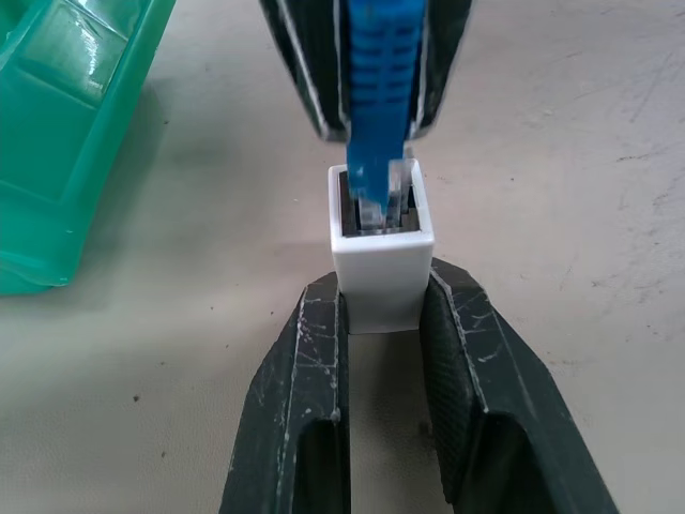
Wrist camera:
Where along the depth axis is the white coupler at (382,252), counting from the camera? In centimetres, please. No need to be exact.
I'd estimate 7 centimetres.

Where along the depth axis is the surface at (514,170), counting from the camera? In centimetres, please. No need to be exact.
I'd estimate 11 centimetres.

Where along the depth axis is the surface at (268,247), counting from the camera? In centimetres, please. No need to be exact.
I'd estimate 11 centimetres.

Where along the depth axis is the surface at (621,468), counting from the camera? In centimetres, please. No need to be exact.
I'd estimate 7 centimetres.

Where along the depth axis is the surface at (454,182), counting from the camera? In centimetres, please. No need to be exact.
I'd estimate 11 centimetres.

